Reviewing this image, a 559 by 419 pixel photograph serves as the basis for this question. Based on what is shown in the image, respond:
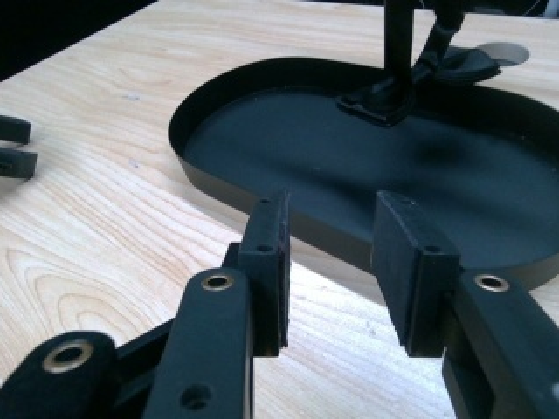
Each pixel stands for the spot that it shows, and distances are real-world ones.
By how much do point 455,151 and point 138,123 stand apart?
0.286 meters

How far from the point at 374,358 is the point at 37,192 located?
0.299 meters

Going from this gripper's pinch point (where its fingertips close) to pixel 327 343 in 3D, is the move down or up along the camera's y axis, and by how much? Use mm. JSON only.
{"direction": "down", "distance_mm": 60}

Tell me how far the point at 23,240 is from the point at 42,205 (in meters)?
0.037

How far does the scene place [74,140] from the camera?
0.376 m

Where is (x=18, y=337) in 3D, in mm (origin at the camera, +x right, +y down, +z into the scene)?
(-150, 74, 227)

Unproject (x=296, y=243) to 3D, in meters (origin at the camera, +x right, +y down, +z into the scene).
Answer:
(0.010, 0.021, 0.233)

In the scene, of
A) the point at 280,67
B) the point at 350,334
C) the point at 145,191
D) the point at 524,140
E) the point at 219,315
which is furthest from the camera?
the point at 280,67

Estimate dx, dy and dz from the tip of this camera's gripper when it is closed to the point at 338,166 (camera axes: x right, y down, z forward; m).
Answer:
(0.026, -0.037, 0.157)

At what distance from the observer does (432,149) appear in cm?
26.2

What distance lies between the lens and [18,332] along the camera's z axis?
229 mm

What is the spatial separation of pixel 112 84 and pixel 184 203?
0.822ft

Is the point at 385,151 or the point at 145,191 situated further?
the point at 145,191

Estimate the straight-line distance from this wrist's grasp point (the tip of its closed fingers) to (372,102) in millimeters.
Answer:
120

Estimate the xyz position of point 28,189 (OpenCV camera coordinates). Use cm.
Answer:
(-21.1, -1.7, 33.2)

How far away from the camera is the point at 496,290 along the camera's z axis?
0.065 metres

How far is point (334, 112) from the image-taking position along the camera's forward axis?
0.316 metres

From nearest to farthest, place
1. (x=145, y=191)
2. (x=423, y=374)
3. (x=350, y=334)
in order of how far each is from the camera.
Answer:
(x=423, y=374)
(x=350, y=334)
(x=145, y=191)

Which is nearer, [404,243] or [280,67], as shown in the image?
[404,243]

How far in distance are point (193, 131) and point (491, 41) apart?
29.7 centimetres

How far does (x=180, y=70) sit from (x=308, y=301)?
0.336m

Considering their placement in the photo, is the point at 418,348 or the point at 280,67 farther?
the point at 280,67

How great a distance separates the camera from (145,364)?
0.218ft

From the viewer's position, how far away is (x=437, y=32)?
0.700ft

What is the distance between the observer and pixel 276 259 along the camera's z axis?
0.073m

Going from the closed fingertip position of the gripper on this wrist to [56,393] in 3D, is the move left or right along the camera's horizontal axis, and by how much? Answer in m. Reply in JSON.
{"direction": "left", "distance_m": 0.044}

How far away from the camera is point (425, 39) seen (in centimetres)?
37.8
